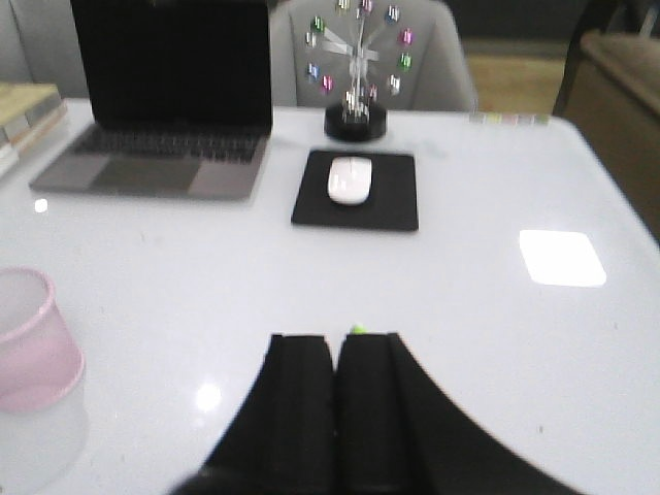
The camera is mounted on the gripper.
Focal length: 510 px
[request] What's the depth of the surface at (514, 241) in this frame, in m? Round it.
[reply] It's roughly 0.62m from the lens.
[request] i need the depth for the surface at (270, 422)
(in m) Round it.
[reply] I'd estimate 0.08m.
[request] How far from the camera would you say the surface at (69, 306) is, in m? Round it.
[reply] I'd say 0.53m.
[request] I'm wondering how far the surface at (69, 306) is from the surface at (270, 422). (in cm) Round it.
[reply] Looks like 52cm.
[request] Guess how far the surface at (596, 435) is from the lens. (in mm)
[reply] Close to 425mm.
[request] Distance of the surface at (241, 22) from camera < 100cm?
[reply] yes
